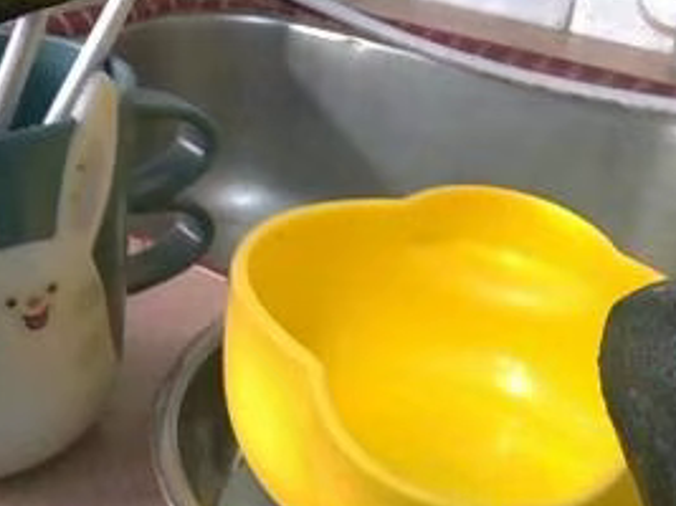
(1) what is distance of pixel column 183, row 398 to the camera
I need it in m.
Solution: 0.238
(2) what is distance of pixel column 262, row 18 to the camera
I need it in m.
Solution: 0.697
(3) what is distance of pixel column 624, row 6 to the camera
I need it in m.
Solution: 0.663
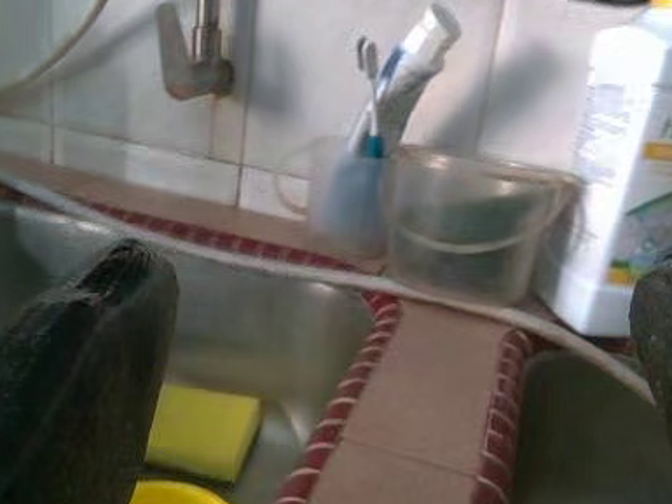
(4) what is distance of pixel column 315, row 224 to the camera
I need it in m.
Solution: 0.534
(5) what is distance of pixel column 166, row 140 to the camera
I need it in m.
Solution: 0.614
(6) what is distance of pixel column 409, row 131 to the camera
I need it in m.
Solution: 0.545
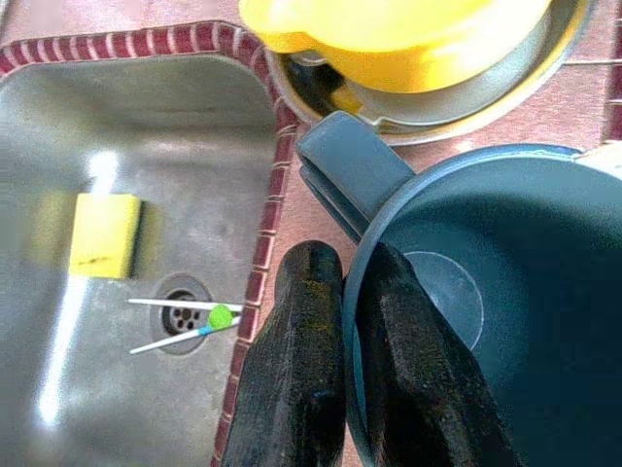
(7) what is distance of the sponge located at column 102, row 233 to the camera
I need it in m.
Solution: 0.437
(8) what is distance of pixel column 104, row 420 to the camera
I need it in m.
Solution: 0.423
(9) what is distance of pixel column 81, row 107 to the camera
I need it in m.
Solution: 0.383
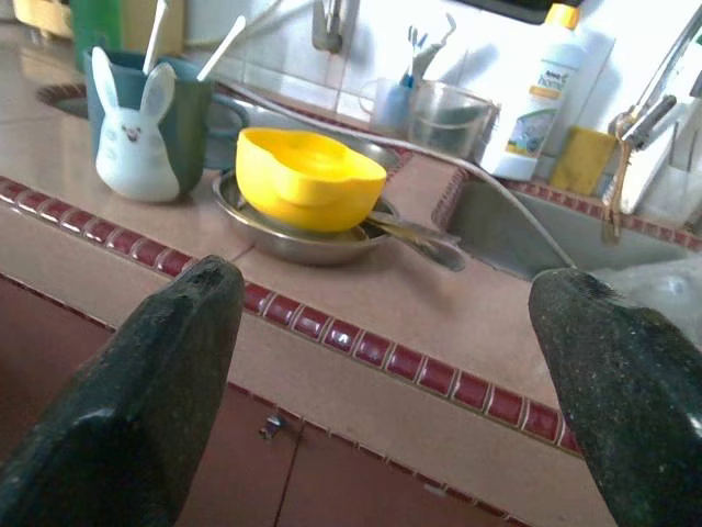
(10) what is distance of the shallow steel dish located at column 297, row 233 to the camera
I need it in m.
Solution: 0.294
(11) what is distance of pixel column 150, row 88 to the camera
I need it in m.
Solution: 0.278
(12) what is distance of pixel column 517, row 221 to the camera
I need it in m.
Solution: 0.663
